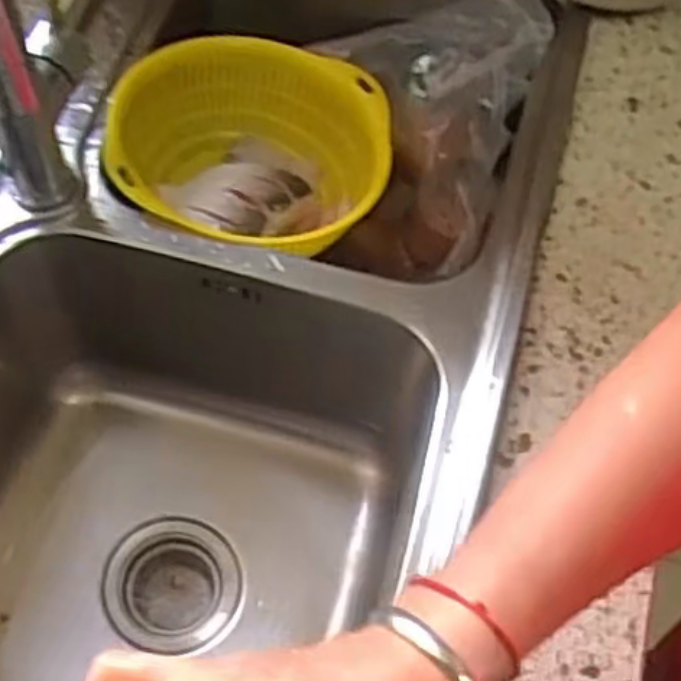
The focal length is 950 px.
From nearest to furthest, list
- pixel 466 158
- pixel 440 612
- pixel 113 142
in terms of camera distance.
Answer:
pixel 440 612 < pixel 113 142 < pixel 466 158

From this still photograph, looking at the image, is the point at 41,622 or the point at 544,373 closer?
the point at 544,373

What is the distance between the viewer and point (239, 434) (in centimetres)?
79.2

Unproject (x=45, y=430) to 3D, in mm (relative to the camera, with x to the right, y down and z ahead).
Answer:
(-253, 77, 801)

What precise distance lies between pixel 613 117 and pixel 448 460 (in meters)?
0.309

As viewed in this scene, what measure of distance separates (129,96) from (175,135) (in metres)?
0.056

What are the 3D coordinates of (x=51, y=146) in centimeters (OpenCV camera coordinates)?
(-19.7, -13.1, 65.0)

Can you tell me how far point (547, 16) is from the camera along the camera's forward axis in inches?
31.03

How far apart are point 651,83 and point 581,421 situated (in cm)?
48.4

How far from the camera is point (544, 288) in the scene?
2.185ft

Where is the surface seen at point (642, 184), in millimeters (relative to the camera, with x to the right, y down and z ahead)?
(217, -111, 711)

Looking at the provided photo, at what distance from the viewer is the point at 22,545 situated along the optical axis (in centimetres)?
74.7

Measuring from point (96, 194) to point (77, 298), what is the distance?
84 millimetres

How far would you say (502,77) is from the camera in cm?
76.6

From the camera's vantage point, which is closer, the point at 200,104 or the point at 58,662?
the point at 58,662

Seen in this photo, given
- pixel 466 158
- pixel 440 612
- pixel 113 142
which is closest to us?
pixel 440 612

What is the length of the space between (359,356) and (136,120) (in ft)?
0.899

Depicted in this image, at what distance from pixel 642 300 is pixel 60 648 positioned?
50.5 centimetres

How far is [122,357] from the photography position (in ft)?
2.511

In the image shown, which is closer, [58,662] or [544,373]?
[544,373]

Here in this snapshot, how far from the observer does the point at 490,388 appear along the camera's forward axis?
620mm

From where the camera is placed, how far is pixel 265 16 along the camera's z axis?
847 mm

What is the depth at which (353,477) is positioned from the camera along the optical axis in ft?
2.544
